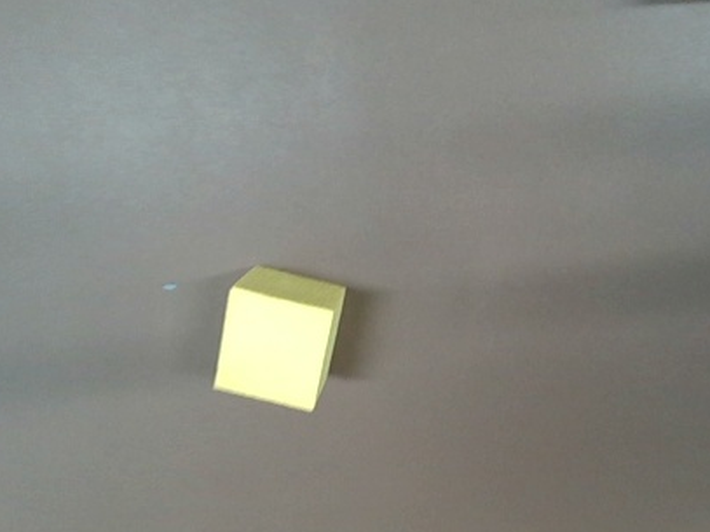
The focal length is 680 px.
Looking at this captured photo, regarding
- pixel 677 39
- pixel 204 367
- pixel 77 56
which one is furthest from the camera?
pixel 204 367

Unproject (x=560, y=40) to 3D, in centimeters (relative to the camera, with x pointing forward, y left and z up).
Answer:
(39.9, -12.1, 13.1)

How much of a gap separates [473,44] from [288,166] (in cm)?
13.3

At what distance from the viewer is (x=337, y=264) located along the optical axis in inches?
17.38

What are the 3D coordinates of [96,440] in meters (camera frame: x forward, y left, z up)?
(0.485, 0.182, -0.124)

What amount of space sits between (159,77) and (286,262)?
133 millimetres

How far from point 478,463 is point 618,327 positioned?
135 mm

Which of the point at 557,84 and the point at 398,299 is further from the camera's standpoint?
the point at 398,299

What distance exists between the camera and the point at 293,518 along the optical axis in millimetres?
484

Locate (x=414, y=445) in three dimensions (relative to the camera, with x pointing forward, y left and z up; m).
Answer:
(0.462, -0.041, -0.126)

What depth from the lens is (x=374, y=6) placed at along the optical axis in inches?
16.02

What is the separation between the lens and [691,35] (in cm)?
39.1

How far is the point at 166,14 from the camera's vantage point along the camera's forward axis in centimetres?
42.0

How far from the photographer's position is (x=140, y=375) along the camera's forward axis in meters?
0.471

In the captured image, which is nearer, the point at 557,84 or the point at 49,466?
the point at 557,84

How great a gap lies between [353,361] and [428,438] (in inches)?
3.00

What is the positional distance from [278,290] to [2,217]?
19.2 centimetres

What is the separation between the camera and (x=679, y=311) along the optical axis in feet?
1.392

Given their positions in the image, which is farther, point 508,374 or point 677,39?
point 508,374

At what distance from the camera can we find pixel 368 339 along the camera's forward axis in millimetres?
450

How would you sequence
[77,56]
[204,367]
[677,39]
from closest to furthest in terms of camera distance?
[677,39]
[77,56]
[204,367]

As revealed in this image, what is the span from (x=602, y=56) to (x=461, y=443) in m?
0.265

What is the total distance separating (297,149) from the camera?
0.429 meters
